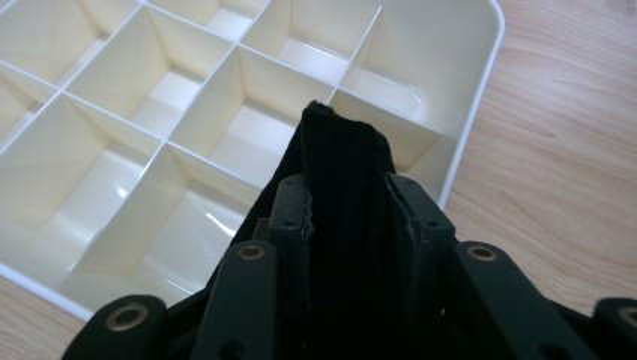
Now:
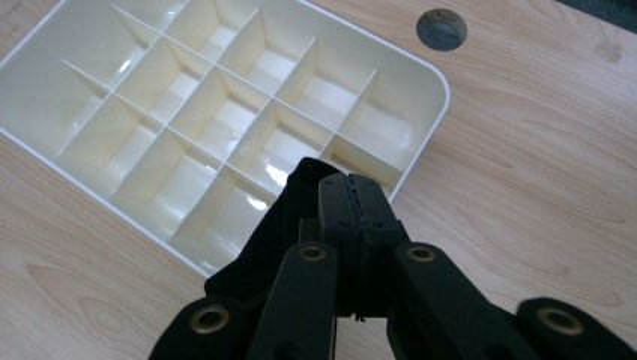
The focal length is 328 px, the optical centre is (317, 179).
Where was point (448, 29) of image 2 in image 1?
out of view
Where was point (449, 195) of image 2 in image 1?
[488, 177]
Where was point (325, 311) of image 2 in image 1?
on the gripper
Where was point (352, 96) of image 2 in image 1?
[342, 60]
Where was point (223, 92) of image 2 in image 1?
[161, 58]
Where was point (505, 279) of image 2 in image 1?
[584, 283]
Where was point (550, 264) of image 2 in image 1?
[634, 255]
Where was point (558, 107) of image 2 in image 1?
[586, 64]
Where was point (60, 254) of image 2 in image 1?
out of view
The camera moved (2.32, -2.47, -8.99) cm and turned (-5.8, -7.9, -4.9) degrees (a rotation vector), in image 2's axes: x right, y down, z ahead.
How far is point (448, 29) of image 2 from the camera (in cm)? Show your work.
Same point in image 1: out of view, so can't triangulate
Depth ~ 32.1 cm
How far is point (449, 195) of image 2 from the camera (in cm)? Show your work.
Same point in image 1: (488, 177)
Lens distortion: small
Corrected for the turn = (488, 177) rotated by (5.8, 7.9, 4.9) degrees = (552, 160)
Shift in x = 552 - 449 = 103 px
Pixels from centre = 552 - 317 = 235 px
Depth = (focal length * move right - pixels from centre * move ahead) / shift = (328 * 2.32 - 235 * (-8.99)) / 103 = (760.96 - (-2112.65)) / 103 = 2873.61 / 103 = 27.9 cm
